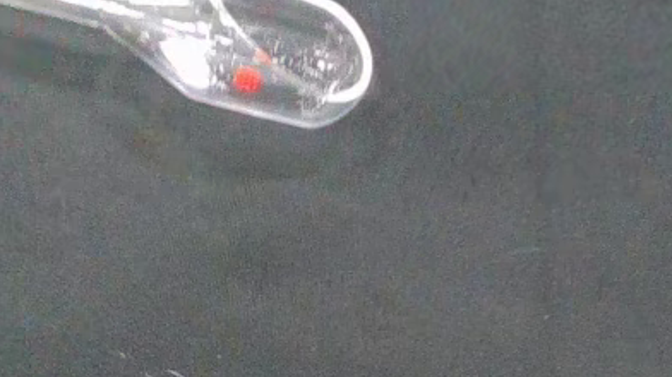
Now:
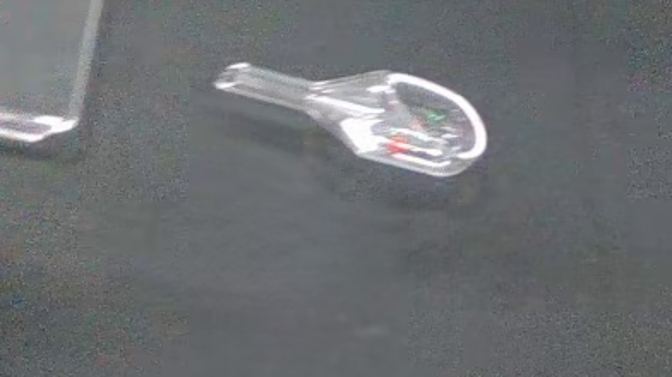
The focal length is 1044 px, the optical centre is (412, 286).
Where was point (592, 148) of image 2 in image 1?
[545, 80]
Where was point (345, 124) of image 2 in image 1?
[160, 48]
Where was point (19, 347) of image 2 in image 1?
out of view
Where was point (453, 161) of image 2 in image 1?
[327, 104]
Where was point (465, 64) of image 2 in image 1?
out of view
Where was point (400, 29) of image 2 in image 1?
out of view
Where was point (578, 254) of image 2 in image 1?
[511, 242]
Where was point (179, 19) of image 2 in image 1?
out of view
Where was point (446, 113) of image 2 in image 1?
[317, 31]
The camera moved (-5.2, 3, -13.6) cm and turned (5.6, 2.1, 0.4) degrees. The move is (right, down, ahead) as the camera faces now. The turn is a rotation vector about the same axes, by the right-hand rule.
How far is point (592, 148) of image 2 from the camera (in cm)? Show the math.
Same point in image 1: (545, 80)
Lens distortion: small
Corrected for the turn = (545, 80) rotated by (-5.6, -2.1, -0.4) degrees = (504, 184)
Shift in x = 504 - 592 = -88 px
Pixels from centre = 504 - 412 = 92 px
Depth = (focal length * move right - pixels from centre * move ahead) / shift = (1044 * (-5.2) - 92 * (-13.6)) / (-88) = (-5428.8 - (-1251.2)) / (-88) = -4177.6 / (-88) = 47.5 cm
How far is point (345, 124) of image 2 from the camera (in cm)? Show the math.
Same point in image 1: (160, 48)
Lens distortion: small
Corrected for the turn = (160, 48) rotated by (-5.6, -2.1, -0.4) degrees = (123, 153)
Shift in x = 123 - 345 = -222 px
Pixels from centre = 123 - 412 = -289 px
Depth = (focal length * move right - pixels from centre * move ahead) / shift = (1044 * (-5.2) - (-289) * (-13.6)) / (-222) = (-5428.8 - 3930.4) / (-222) = -9359.2 / (-222) = 42.2 cm
